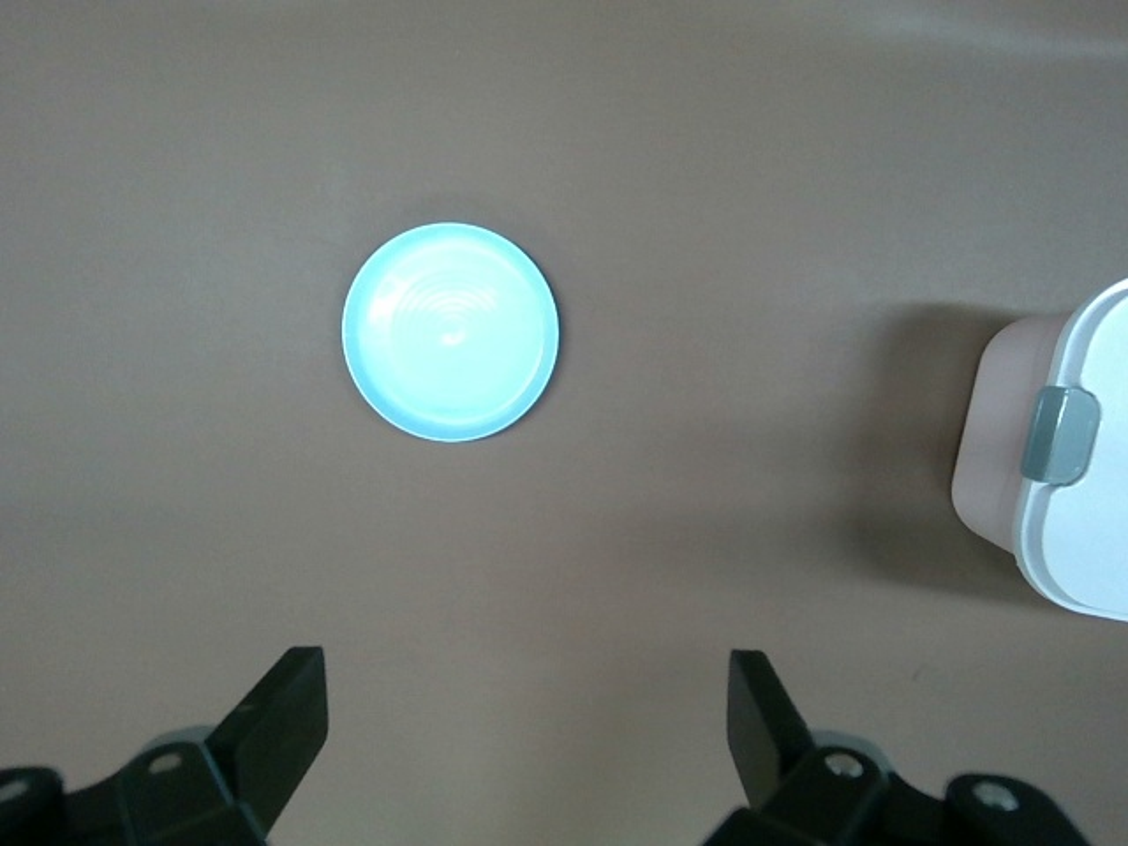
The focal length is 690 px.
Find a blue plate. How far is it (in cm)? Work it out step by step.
Pixel: (452, 325)
Edge pixels: (450, 224), (450, 441)
Apparent size = 441 - 224 = 217 px
Physical size ~ 18.5 cm
Distance = focal length * physical size / apparent size = 690 * 18.5 / 217 = 58.8 cm
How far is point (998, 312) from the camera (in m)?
0.60
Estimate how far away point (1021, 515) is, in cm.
47.1
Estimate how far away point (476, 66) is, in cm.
57.5
